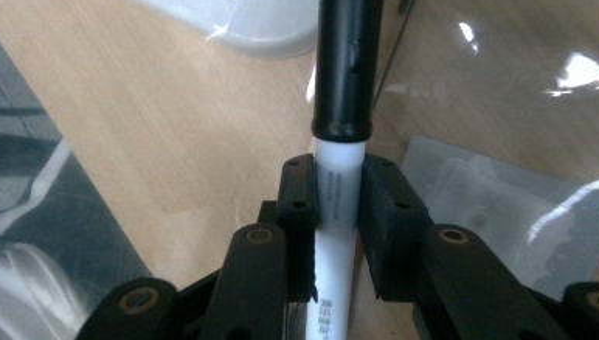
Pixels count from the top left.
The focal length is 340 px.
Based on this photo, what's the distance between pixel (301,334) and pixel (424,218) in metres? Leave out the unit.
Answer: 0.088
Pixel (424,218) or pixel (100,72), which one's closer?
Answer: pixel (424,218)
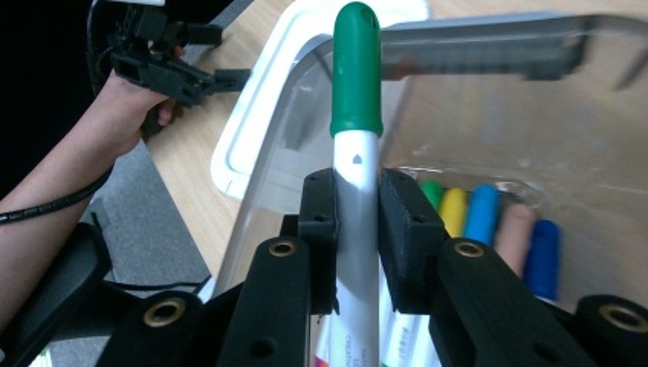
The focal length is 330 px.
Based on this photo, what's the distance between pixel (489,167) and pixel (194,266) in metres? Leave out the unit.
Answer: 1.056
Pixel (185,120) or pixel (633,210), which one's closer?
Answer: pixel (633,210)
